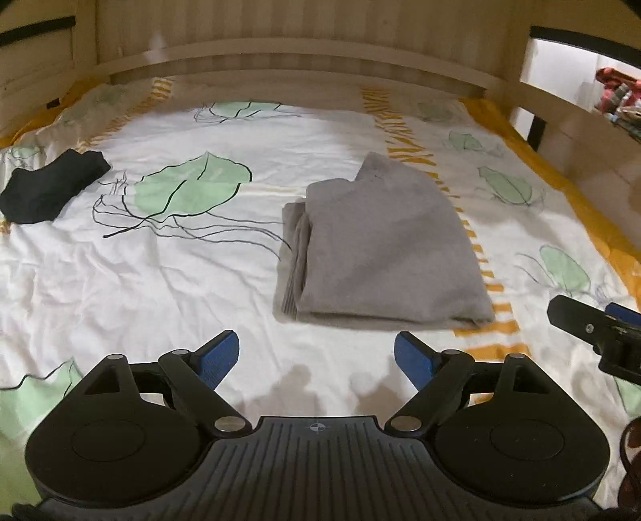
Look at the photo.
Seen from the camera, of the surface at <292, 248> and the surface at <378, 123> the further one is the surface at <378, 123>.
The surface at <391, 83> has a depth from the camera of 98.2 centimetres.
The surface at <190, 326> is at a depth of 26.4 centimetres.
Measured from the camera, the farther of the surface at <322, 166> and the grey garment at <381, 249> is the surface at <322, 166>.
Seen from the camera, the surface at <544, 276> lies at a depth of 34.1 centimetres.
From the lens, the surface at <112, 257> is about 32.2 centimetres away.
